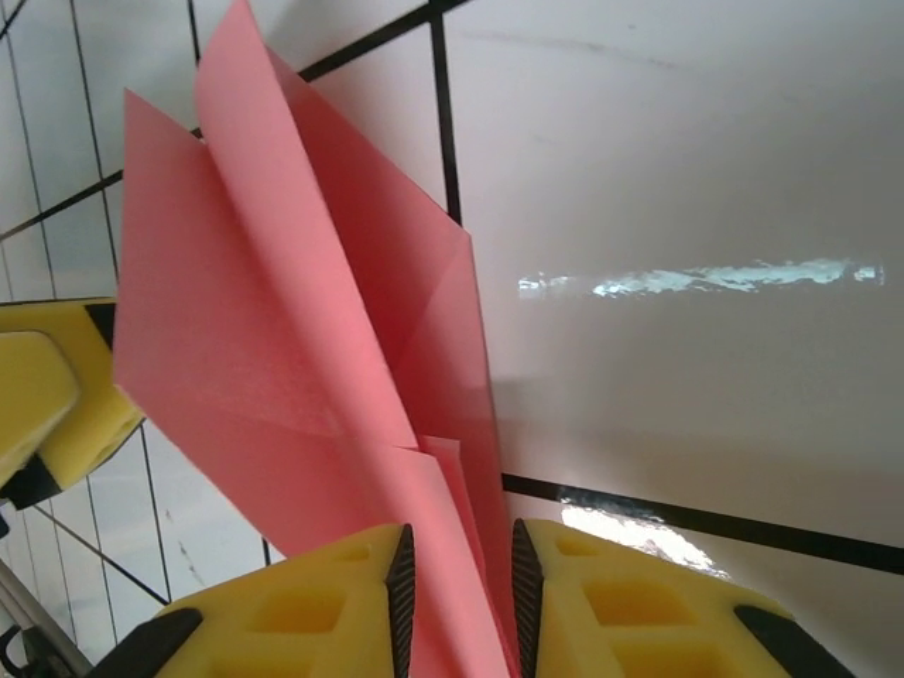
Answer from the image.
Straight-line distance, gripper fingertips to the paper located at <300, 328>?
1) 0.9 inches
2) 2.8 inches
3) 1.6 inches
2) 2.8 inches
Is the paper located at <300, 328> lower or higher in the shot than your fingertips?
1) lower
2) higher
2) higher
